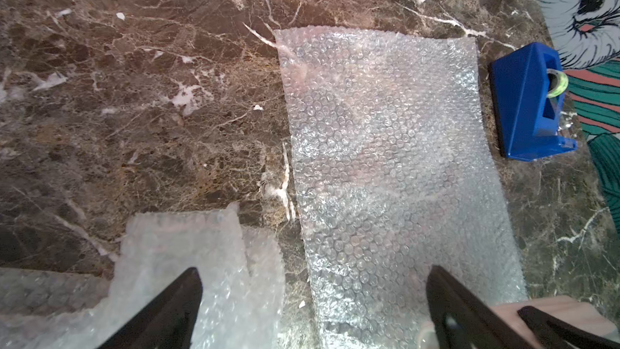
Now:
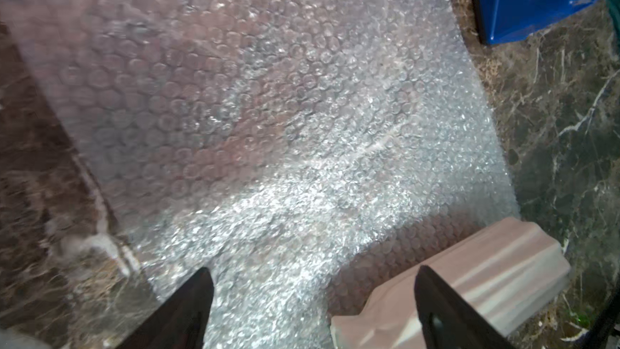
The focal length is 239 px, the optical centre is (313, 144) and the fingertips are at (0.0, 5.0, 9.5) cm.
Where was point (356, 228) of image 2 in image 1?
[414, 245]
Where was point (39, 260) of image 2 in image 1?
[254, 191]
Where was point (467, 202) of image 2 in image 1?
[484, 261]
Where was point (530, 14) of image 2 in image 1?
[534, 145]
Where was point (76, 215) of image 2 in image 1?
[275, 174]
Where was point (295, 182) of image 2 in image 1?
[383, 200]
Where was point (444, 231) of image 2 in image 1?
[469, 277]
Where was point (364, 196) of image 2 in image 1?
[420, 226]
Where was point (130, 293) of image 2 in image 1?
[287, 231]
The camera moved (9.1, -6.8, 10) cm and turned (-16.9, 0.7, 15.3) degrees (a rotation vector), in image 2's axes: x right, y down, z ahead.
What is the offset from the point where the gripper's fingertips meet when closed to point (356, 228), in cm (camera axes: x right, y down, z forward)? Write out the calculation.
Same point in image 1: (414, 245)
Lens distortion: small
Corrected for the turn = (414, 245) rotated by (16.9, -0.7, -15.3) degrees = (417, 143)
Shift in y = 143 - 228 = -85 px
Pixels from centre = 143 - 144 = -1 px
Depth = (focal length * move down - pixels from centre * move ahead) / shift = (239 * (-6.8) - (-1) * 10) / (-85) = (-1625.2 - (-10)) / (-85) = -1615.2 / (-85) = 19.0 cm
Right of the camera ~ 3.5 cm
Down from the camera ~ 6.3 cm
From the fingertips = (right, down, depth) - fingertips = (3.5, 6.3, 19.0) - (0.0, 5.0, 9.5) = (3.5, 1.3, 9.5) cm
Would the fingertips close on that exact spot? no
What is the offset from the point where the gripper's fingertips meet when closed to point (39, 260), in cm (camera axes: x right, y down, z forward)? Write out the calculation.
Same point in image 1: (254, 191)
Lens distortion: small
Corrected for the turn = (254, 191) rotated by (16.9, -0.7, -15.3) degrees = (257, 135)
Shift in x = 257 - 39 = 218 px
Pixels from centre = 257 - 313 = -56 px
Depth = (focal length * move right - pixels from centre * move ahead) / shift = (239 * 9.1 - (-56) * 10) / 218 = (2174.9 - (-560)) / 218 = 2734.9 / 218 = 12.5 cm
Right of the camera ~ -14.4 cm
Down from the camera ~ 5.7 cm
From the fingertips = (right, down, depth) - fingertips = (-14.4, 5.7, 12.5) - (0.0, 5.0, 9.5) = (-14.4, 0.7, 3.0) cm
Would the fingertips close on that exact spot? no
